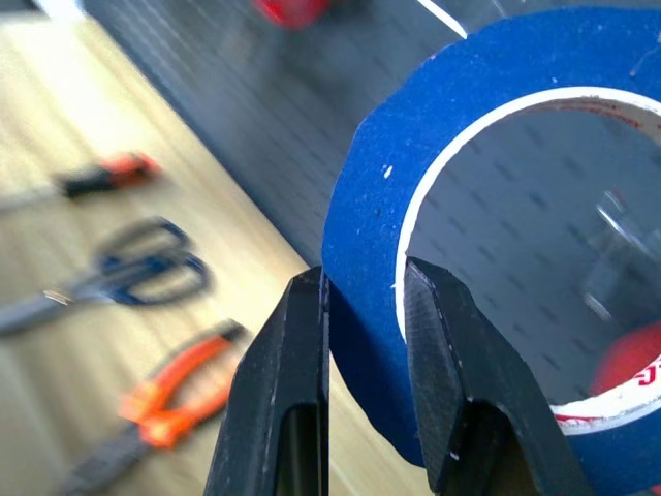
The real-world distance between point column 288, row 192 and point column 347, row 256 is approximately 320 mm.
Looking through the camera, point column 470, row 433 is about 63 mm away.
Point column 249, row 227 sits 408 mm from the camera.
